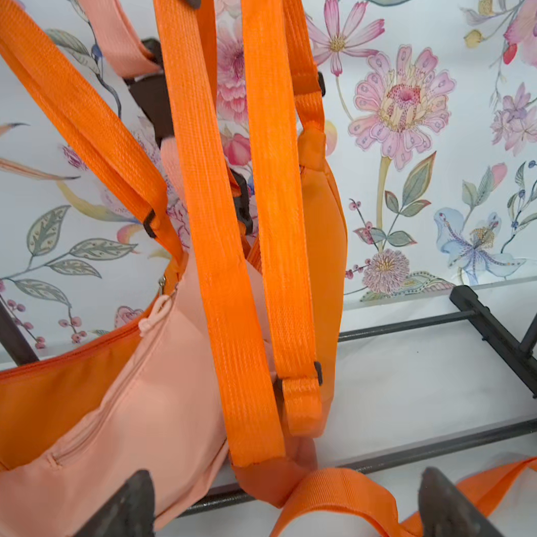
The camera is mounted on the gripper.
Looking through the wrist camera, do I go up or down to face the strap located at (87, 124) head-on? up
How much more forward travel do the fingers need to be level with the strap located at (87, 124)? (Unit: inches) A rough figure will do. Number only. 8
What direction, left or right, puts the gripper in line with the strap located at (87, 124)? left
